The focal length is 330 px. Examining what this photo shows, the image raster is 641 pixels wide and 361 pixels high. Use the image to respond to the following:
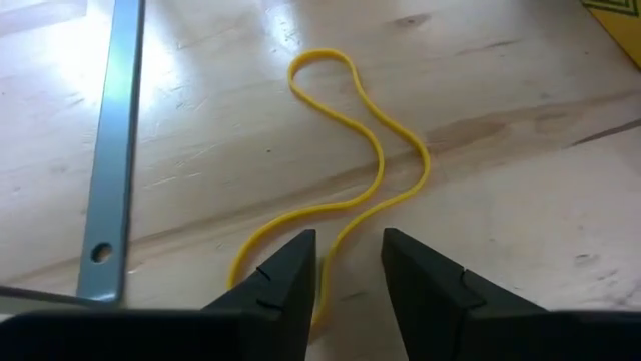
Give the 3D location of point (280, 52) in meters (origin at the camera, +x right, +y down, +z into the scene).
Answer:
(-0.020, -0.060, 0.149)

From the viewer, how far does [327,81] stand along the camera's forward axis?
0.140 m

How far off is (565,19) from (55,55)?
0.801 ft

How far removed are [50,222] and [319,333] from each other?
4.31 inches

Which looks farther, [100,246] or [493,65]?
[493,65]

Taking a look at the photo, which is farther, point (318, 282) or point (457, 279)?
point (318, 282)

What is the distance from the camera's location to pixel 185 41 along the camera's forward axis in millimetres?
157

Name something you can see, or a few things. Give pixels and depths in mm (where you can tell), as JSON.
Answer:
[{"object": "thin yellow rubber band", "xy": [381, 164]}, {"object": "grey metal strip", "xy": [108, 159], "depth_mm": 131}]

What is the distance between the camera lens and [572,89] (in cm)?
13.0

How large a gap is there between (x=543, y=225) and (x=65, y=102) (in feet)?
0.662

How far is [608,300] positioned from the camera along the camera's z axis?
0.320 feet

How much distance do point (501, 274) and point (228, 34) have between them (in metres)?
0.154

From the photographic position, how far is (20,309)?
0.354ft

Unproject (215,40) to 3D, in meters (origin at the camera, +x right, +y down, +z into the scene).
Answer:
(-0.052, -0.069, 0.156)

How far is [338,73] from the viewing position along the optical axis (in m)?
0.142

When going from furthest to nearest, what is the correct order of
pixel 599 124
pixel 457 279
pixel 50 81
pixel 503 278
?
pixel 50 81 → pixel 599 124 → pixel 503 278 → pixel 457 279

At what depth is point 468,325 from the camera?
0.058 meters

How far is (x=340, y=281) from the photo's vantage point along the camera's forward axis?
0.347 ft
